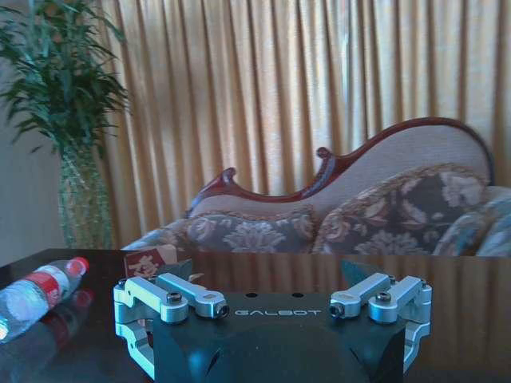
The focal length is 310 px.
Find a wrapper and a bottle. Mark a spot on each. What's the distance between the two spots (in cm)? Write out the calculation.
Wrapper: at (153, 260), depth ≈ 43.4 cm
Bottle: at (36, 298), depth ≈ 44.2 cm
Offset in the image plane ≈ 18.0 cm
Depth offset = 44.2 − 43.4 = 0.8 cm
Straight-line distance = √(offset in the image plane² + depth offset²) = √(18.0² + 0.8²) = 18.0 cm
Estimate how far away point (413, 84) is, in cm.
204.5
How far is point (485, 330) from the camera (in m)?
0.346
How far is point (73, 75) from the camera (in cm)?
181.5
